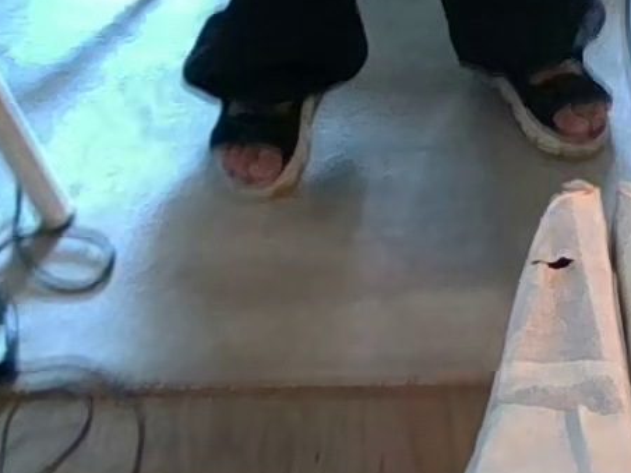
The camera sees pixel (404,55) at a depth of 1352 millimeters.
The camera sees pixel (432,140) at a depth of 1209 millimeters.
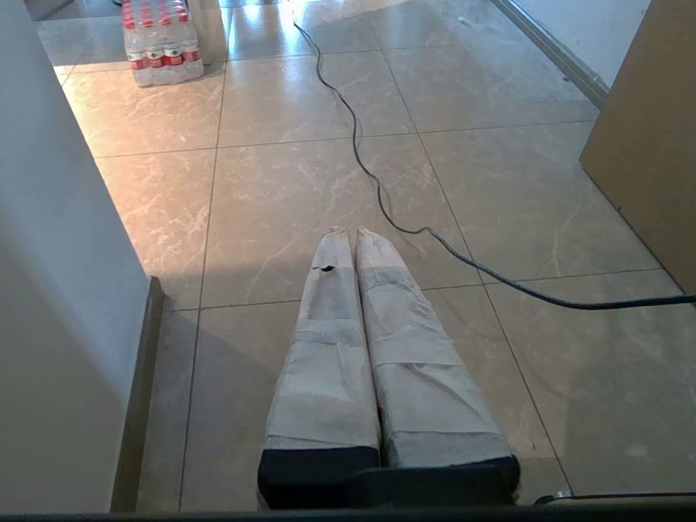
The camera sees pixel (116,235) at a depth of 772 millimeters.
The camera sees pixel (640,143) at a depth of 1108 millimeters.
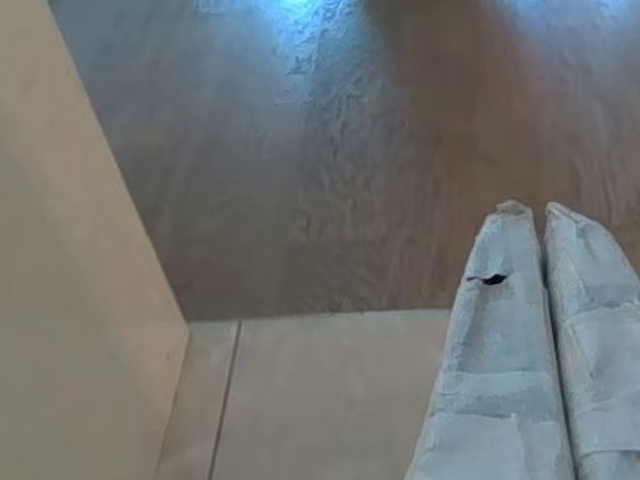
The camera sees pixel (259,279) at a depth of 1108 millimeters.
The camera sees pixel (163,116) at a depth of 1402 millimeters.
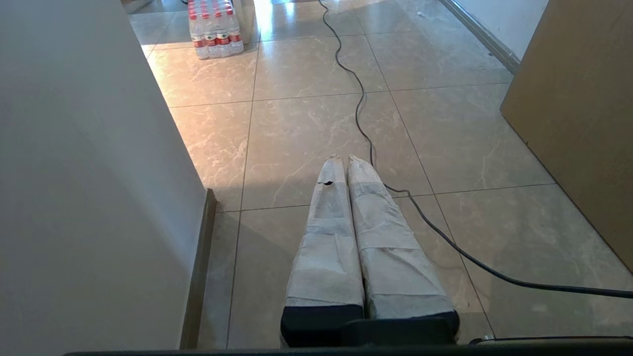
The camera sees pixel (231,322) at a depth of 762 millimeters.
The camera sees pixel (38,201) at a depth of 358 millimeters.
